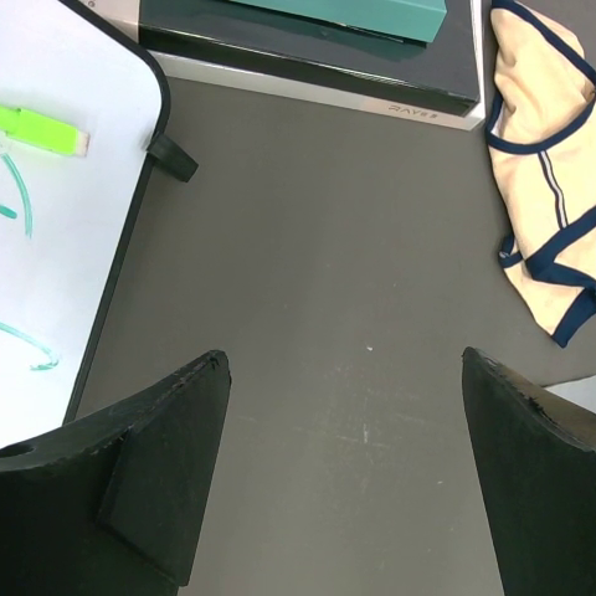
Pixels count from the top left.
the way the green marker seen at (x=24, y=124) has to move sideways to be horizontally centred in the shot: right.
Along the image's vertical axis, the whiteboard seen at (x=31, y=217) is displaced from the green marker seen at (x=24, y=124) in this direction: down.
For it to be horizontally centred in the picture, the whiteboard seen at (x=31, y=217) would have to travel to the right.
